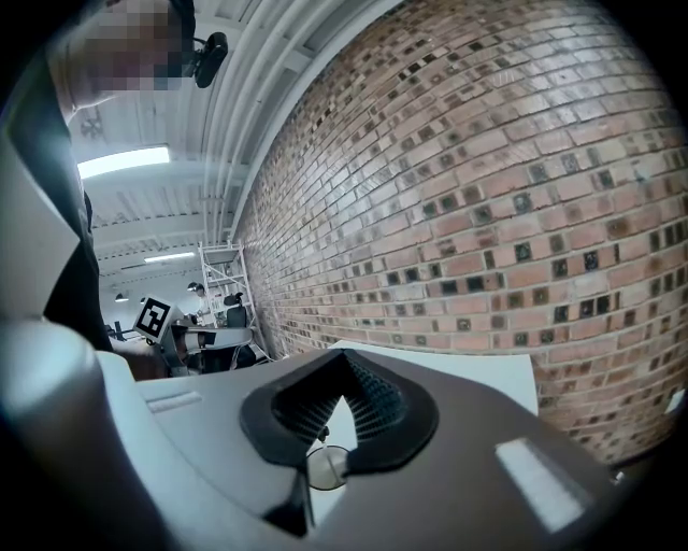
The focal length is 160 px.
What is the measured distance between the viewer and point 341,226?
72.3 cm

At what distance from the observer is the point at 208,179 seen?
4.928ft

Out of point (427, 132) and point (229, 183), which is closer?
point (427, 132)

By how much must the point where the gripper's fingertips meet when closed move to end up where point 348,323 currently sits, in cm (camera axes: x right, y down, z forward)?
(2.7, 20.1, 68.9)

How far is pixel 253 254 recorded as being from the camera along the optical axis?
186.3 centimetres

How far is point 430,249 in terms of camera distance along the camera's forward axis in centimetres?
46.6

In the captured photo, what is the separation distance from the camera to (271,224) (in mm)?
1306

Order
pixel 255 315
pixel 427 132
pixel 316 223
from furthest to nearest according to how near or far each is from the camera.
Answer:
pixel 255 315
pixel 316 223
pixel 427 132

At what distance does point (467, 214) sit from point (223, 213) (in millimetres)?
3055

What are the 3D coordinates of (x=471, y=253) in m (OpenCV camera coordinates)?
(0.350, -0.054, 0.383)

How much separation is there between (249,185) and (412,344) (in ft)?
7.31

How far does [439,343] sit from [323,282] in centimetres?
62.8

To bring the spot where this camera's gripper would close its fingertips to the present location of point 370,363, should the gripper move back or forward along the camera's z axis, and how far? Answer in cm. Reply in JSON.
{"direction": "back", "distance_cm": 2.0}

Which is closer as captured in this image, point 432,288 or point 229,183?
point 432,288

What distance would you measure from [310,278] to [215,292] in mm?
1903

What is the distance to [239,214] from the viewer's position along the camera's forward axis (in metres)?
2.25

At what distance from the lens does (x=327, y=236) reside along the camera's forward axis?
0.80 m

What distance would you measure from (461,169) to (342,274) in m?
0.61

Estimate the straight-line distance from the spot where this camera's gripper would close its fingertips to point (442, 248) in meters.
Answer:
0.46

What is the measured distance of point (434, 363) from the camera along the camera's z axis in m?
0.45

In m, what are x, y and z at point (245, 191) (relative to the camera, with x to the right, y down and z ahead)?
(-1.318, -1.089, 1.833)

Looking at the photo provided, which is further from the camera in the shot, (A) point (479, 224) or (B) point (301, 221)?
(B) point (301, 221)

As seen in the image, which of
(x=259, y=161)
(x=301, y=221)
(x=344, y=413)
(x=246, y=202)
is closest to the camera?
(x=344, y=413)

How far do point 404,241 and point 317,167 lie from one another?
625 mm

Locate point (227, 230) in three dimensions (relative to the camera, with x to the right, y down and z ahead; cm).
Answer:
(-254.0, -91.1, 301.6)

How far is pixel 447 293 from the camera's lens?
44.7 cm

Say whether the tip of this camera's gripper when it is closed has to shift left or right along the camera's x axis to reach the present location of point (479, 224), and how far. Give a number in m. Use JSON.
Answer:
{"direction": "right", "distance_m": 0.369}
